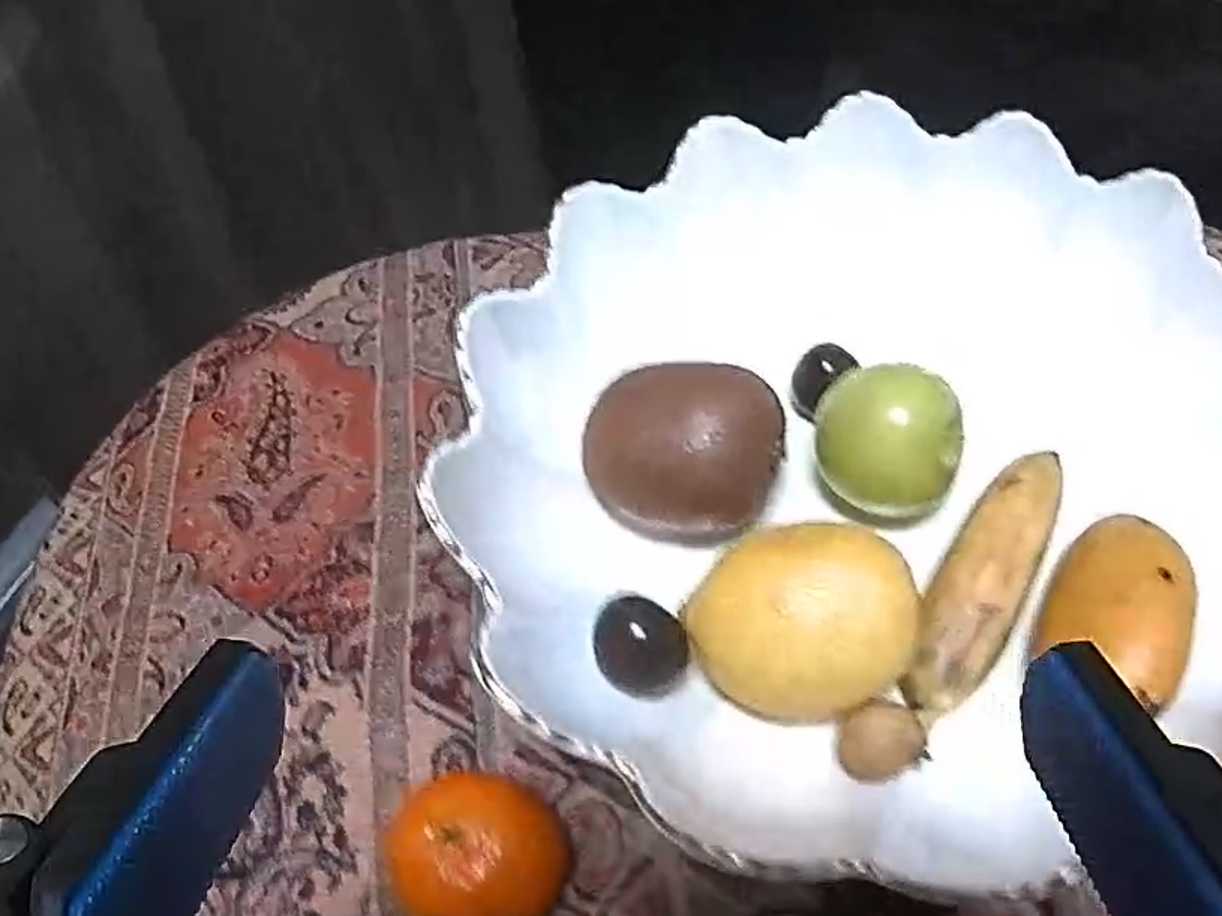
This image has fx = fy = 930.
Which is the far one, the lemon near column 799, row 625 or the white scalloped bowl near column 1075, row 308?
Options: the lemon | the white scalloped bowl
the white scalloped bowl

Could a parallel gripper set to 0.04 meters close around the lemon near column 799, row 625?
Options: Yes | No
No

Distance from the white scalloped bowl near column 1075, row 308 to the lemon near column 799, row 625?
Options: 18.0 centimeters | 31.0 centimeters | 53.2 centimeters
18.0 centimeters

